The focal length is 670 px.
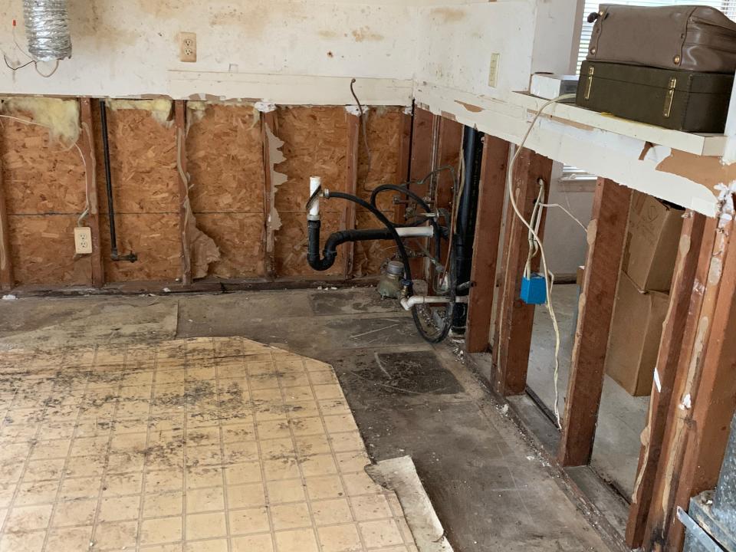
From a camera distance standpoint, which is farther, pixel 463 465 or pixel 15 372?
pixel 15 372

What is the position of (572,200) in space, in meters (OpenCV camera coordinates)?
(1.30, -0.48, 4.27)

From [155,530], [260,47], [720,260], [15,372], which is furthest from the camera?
[260,47]

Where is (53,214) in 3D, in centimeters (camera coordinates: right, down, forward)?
(-178, -35, 382)

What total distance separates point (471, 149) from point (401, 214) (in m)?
0.99

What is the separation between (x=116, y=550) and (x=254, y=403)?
92 centimetres

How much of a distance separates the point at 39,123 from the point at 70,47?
1.81 feet

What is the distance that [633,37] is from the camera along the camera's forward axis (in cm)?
179

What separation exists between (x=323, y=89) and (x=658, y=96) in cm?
252

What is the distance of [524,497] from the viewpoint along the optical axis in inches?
92.2

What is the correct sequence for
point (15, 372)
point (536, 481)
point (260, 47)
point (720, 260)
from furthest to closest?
1. point (260, 47)
2. point (15, 372)
3. point (536, 481)
4. point (720, 260)

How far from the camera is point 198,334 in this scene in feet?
11.5

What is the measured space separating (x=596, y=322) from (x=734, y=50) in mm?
977

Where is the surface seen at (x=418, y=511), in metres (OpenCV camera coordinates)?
(0.17, 0.78, 2.21)

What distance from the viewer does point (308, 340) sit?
3.49 metres

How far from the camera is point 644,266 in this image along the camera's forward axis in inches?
116

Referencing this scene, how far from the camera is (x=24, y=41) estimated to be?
3.50 metres

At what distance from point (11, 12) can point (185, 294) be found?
1.73m

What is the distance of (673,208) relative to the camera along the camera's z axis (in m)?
2.86

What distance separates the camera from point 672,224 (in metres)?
2.85

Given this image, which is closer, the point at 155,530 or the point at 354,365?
the point at 155,530

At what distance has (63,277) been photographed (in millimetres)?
3947

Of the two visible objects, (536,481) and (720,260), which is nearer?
(720,260)
